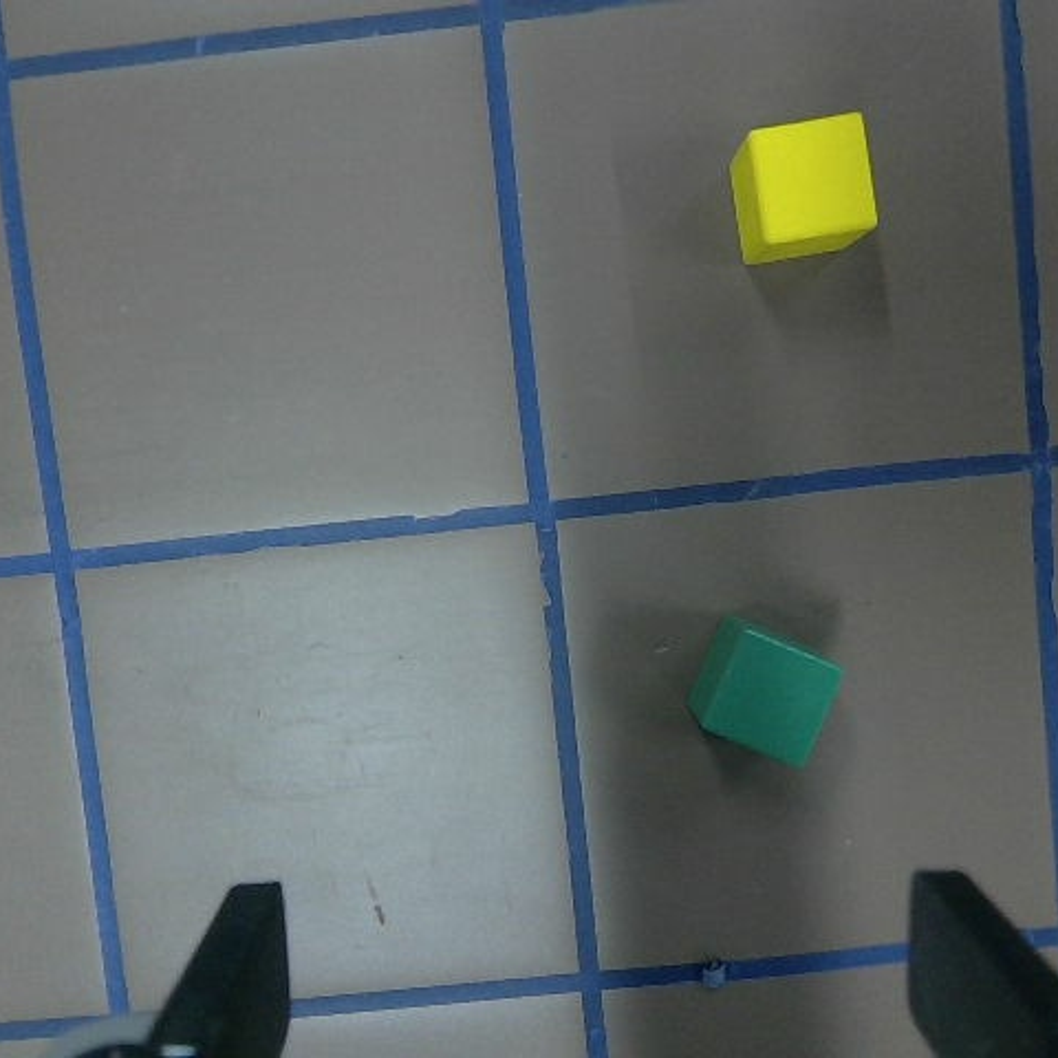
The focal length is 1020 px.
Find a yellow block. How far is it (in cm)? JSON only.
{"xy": [807, 186], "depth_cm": 44.5}
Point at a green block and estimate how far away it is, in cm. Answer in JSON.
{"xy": [768, 691], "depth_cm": 46.0}
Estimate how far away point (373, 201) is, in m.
0.499
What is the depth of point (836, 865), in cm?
51.6
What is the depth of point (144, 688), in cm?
51.8
